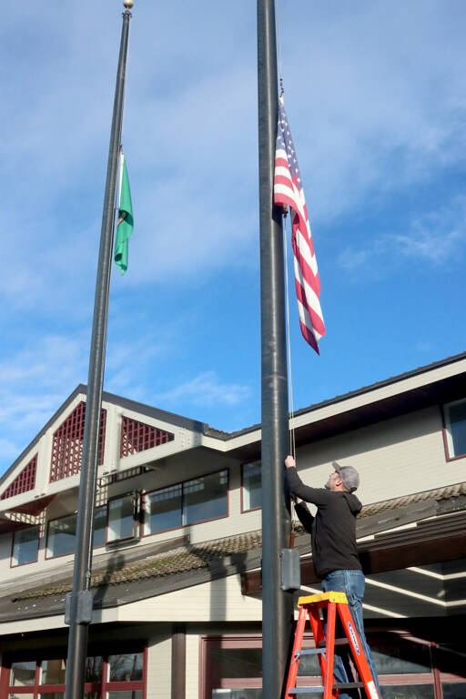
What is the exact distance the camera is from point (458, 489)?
13.1 m

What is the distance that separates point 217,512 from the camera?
17406 millimetres

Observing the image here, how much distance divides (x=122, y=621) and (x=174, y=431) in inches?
252

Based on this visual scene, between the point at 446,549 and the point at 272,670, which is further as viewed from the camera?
the point at 446,549

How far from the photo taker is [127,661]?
13125 mm

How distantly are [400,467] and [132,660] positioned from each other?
5.70 m

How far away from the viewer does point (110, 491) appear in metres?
20.5

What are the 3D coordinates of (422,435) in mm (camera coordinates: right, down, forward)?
(3393, 1538, 14148)

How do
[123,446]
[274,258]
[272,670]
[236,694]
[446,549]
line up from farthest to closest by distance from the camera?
[123,446]
[236,694]
[446,549]
[274,258]
[272,670]

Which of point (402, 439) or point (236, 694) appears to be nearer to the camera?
point (236, 694)

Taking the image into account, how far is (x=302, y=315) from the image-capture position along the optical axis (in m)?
7.53

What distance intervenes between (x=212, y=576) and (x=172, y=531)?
6363 millimetres

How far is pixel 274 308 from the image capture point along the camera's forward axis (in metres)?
6.73

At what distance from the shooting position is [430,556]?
32.0 ft

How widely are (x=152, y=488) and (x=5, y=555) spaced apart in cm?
721

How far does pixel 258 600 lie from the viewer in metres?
12.2

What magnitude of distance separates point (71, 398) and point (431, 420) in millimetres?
10963

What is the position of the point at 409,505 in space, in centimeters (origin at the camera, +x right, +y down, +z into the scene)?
(278, 246, 1248)

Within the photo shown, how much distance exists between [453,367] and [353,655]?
8.53 meters

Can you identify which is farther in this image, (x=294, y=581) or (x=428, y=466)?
(x=428, y=466)

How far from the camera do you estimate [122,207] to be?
13.2 metres

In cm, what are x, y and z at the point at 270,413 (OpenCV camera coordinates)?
(30, 51, 634)

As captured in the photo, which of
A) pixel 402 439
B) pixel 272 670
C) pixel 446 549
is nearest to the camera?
pixel 272 670
